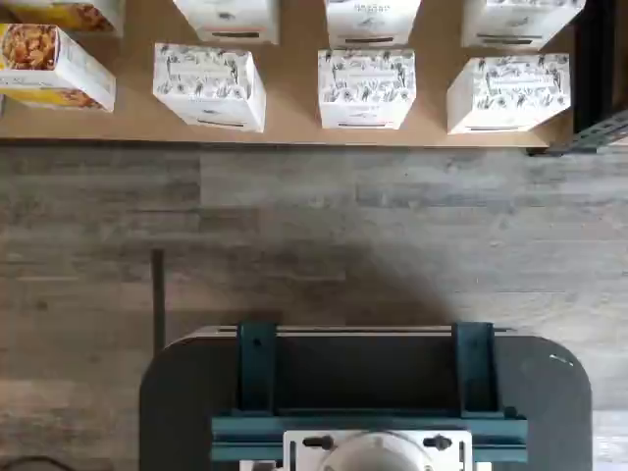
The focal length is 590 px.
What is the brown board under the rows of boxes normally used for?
Holding items
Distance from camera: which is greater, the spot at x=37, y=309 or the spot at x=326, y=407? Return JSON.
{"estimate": "spot at x=37, y=309"}
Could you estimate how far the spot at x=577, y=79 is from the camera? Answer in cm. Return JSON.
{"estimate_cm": 90.6}
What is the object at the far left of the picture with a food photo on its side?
A food box
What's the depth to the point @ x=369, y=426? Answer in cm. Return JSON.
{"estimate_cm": 57.5}
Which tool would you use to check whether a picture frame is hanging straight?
A spirit level
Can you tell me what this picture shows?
A view from above of white patterned boxes and yellow food boxes on a brown shelf, with a wood-look floor below and part of a dark robot or gripper at the bottom.
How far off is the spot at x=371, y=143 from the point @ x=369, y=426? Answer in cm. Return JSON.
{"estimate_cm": 49.6}
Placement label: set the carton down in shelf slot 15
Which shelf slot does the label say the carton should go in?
The carton should go in shelf slot 15.
